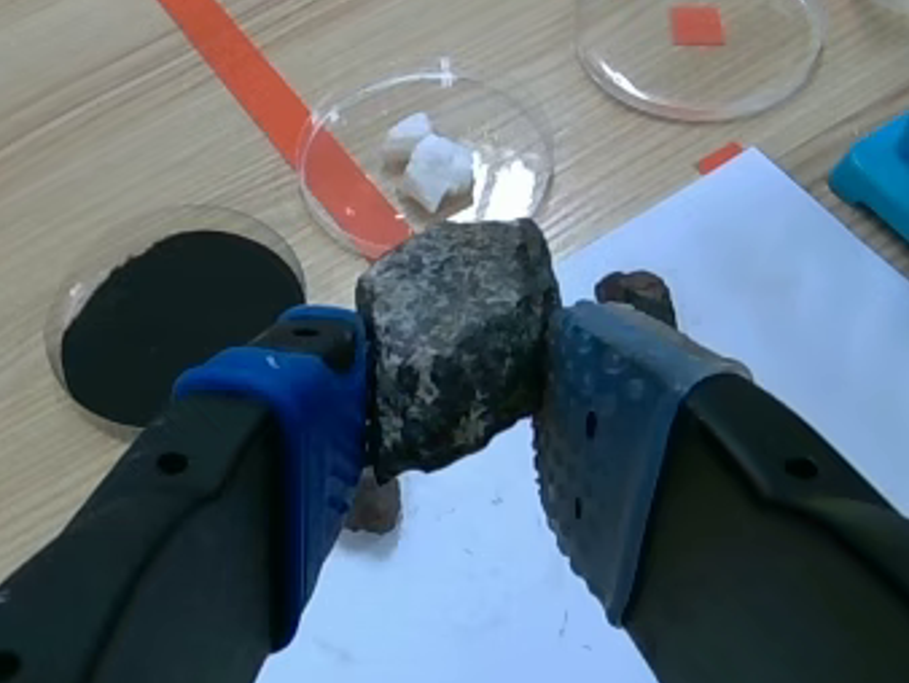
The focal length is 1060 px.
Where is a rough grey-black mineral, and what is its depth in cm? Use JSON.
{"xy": [458, 305], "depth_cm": 14.4}
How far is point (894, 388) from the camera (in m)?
0.311
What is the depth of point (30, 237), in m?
0.373
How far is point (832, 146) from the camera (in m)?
0.362
